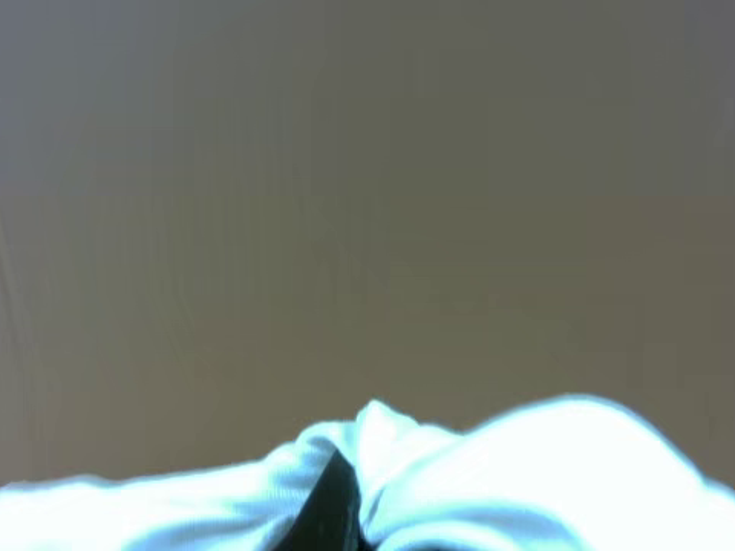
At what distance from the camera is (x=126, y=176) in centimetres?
19.5

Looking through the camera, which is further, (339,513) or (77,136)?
(77,136)

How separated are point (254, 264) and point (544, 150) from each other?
115mm

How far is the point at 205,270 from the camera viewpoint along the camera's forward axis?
0.657 feet

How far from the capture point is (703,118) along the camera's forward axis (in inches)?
6.24

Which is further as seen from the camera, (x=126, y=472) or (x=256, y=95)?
(x=126, y=472)

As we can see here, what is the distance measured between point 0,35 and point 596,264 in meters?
0.23

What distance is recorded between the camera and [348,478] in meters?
0.07

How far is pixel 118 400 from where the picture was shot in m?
0.22

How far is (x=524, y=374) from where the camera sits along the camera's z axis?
0.19m

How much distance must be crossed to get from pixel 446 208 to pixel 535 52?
0.06 meters

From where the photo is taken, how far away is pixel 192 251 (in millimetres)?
199

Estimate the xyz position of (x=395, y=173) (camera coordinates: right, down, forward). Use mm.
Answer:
(10, -37, 179)

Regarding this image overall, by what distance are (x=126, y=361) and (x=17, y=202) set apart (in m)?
0.08

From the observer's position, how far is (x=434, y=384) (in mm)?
198

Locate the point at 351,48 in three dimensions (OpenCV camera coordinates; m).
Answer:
(-0.005, -0.078, 0.170)

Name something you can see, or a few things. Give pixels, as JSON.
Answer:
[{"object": "white fabric", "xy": [559, 475]}]
